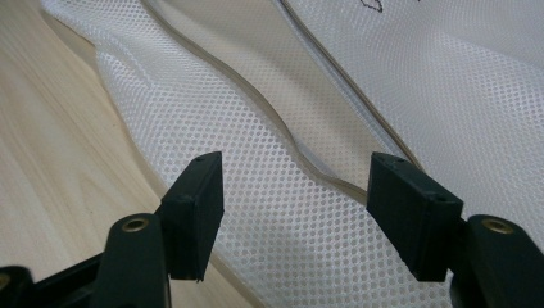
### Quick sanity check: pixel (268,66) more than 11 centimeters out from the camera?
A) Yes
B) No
A

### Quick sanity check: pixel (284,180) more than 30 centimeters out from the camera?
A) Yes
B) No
B

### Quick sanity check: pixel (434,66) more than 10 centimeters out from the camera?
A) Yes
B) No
A

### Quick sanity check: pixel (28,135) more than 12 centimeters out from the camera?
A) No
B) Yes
B

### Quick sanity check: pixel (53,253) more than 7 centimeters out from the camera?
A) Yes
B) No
A

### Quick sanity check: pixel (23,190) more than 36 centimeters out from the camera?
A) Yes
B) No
B

